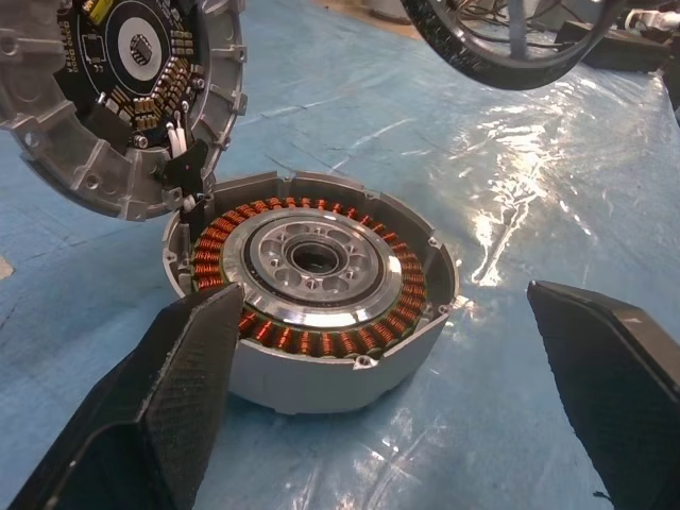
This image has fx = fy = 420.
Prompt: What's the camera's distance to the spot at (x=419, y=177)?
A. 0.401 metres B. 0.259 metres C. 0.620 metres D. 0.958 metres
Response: B

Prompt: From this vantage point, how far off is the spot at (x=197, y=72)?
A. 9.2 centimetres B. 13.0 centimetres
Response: B

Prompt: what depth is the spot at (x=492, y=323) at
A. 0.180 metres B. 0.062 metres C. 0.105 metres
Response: A

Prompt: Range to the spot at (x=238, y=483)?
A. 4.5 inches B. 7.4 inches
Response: A

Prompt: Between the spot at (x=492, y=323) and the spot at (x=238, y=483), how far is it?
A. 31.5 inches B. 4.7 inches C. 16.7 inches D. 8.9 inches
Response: B

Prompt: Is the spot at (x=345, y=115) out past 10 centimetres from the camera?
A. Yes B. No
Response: A

